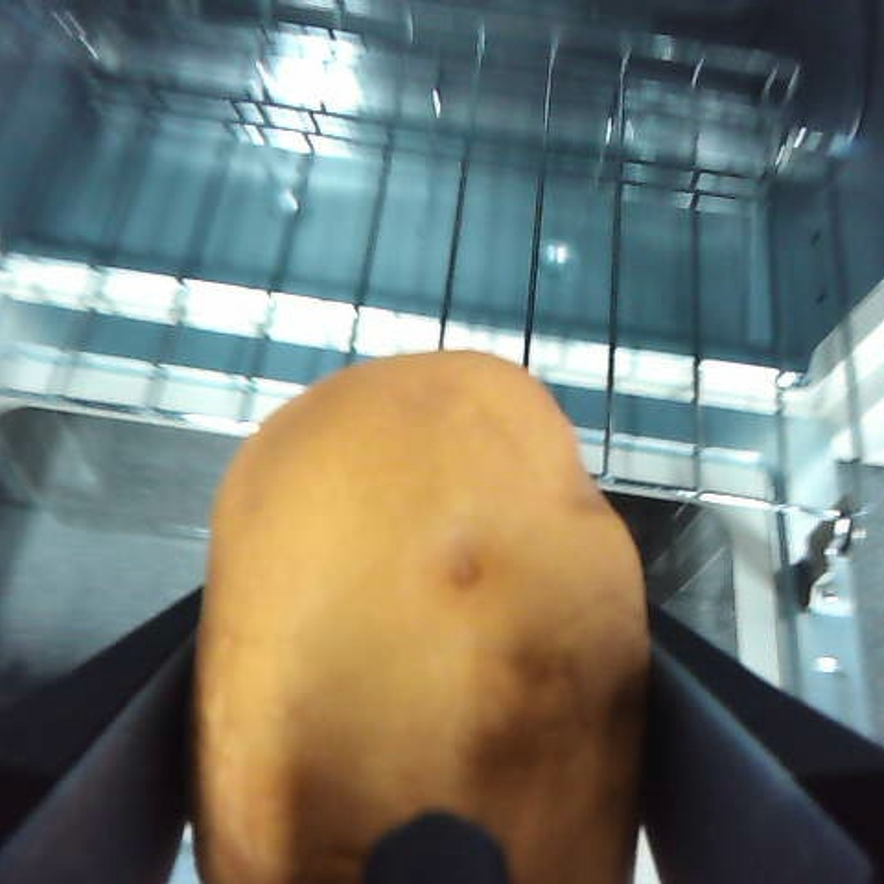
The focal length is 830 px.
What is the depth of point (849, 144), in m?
0.256
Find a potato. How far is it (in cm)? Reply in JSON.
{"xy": [426, 627], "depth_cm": 8.1}
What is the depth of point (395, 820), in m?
0.077
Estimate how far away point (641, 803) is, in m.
0.107
